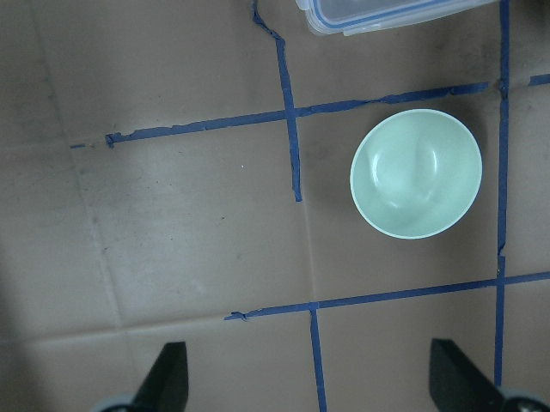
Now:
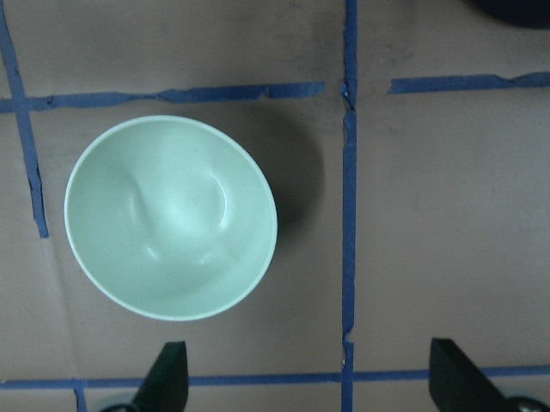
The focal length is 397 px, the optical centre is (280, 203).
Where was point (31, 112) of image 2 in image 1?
[297, 118]
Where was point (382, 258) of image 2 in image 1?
[525, 194]
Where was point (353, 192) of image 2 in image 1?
[506, 151]
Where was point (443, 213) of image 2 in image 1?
out of view
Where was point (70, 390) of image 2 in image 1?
[307, 310]
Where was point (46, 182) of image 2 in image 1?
[303, 163]
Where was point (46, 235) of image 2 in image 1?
[300, 200]
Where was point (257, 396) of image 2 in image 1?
[438, 302]
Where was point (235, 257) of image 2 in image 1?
[437, 199]
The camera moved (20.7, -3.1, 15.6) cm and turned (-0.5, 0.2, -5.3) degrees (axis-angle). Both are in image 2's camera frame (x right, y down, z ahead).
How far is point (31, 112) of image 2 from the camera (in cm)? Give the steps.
Same point in image 1: (297, 118)
Lens distortion: small
Corrected for the turn = (297, 118) rotated by (0.5, -0.2, 5.3) degrees = (304, 116)
Shift in x = 304 - 31 = 273 px
Pixels from centre = 304 - 280 = 24 px
Depth = (focal length * move right - pixels from centre * move ahead) / shift = (397 * 20.7 - 24 * 15.6) / 273 = (8217.9 - 374.4) / 273 = 7843.5 / 273 = 28.7 cm
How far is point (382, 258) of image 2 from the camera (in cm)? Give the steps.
Same point in image 1: (525, 194)
Lens distortion: small
Corrected for the turn = (525, 194) rotated by (0.5, -0.2, 5.3) degrees = (523, 213)
Shift in x = 523 - 382 = 141 px
Pixels from centre = 523 - 280 = 243 px
Depth = (focal length * move right - pixels from centre * move ahead) / shift = (397 * 20.7 - 243 * 15.6) / 141 = (8217.9 - 3790.8) / 141 = 4427.1 / 141 = 31.4 cm
